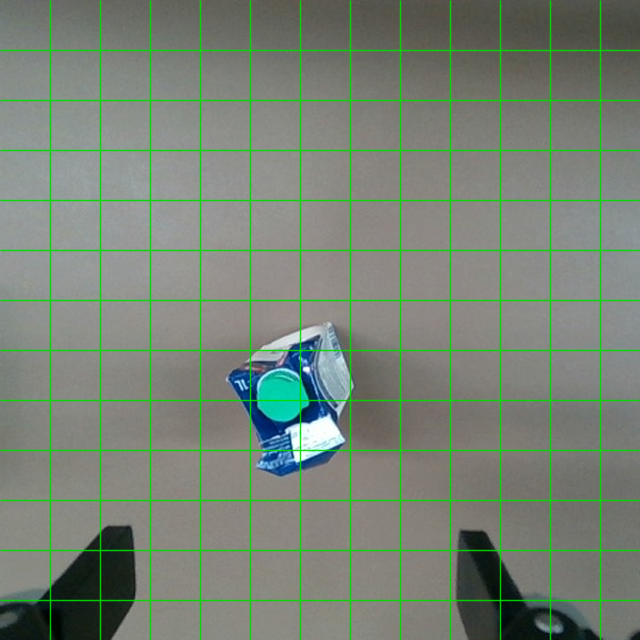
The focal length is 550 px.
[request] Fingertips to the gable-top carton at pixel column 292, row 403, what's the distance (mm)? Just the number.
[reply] 191
